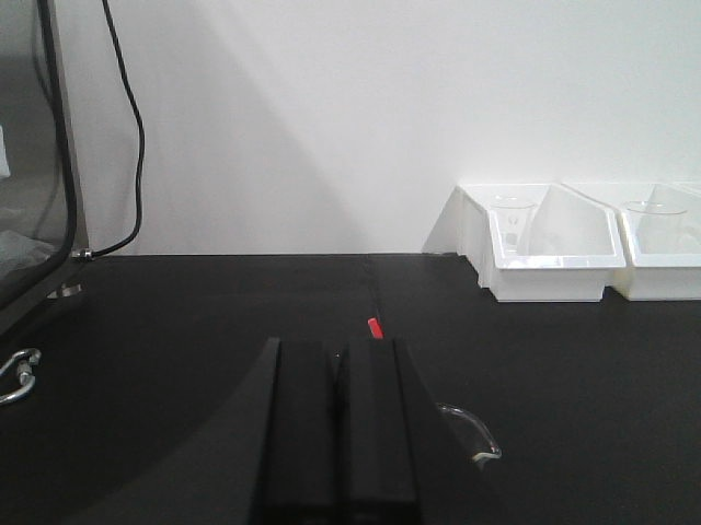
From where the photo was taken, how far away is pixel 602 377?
1.666 ft

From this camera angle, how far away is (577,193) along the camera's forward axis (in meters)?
0.781

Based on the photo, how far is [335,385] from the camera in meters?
0.099

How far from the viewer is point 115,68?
79.1cm

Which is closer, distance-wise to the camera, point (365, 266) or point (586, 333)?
point (586, 333)

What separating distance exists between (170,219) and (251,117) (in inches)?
8.15

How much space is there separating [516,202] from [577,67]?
0.215 meters

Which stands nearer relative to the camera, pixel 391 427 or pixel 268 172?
pixel 391 427

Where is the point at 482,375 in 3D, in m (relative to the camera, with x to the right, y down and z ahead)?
(0.136, 0.129, 0.512)

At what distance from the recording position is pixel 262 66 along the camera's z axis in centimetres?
79.4

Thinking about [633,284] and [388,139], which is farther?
[388,139]

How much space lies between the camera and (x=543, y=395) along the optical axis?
480 mm

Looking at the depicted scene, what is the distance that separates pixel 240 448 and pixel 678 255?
70.8cm

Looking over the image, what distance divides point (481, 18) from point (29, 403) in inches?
28.62

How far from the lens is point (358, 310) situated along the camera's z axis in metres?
0.658

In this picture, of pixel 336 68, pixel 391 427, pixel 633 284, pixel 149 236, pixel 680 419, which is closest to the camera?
pixel 391 427

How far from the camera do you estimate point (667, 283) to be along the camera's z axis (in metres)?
0.668

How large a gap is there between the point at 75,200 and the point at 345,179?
380mm

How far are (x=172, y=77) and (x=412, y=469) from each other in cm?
81.1

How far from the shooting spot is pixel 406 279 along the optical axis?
2.484ft

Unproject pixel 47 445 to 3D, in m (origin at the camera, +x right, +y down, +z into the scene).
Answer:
(-0.222, 0.159, 0.417)

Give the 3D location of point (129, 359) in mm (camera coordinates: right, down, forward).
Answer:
(-209, 121, 546)

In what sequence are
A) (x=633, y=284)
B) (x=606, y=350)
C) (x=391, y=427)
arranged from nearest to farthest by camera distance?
(x=391, y=427) → (x=606, y=350) → (x=633, y=284)
